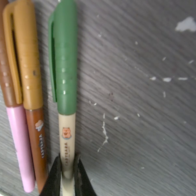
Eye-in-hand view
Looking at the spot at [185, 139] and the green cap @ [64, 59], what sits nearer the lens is the green cap @ [64, 59].
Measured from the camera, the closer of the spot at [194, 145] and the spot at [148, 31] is the spot at [148, 31].
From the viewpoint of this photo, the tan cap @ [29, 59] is 2 inches away.
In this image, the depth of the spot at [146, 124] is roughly 4 inches.
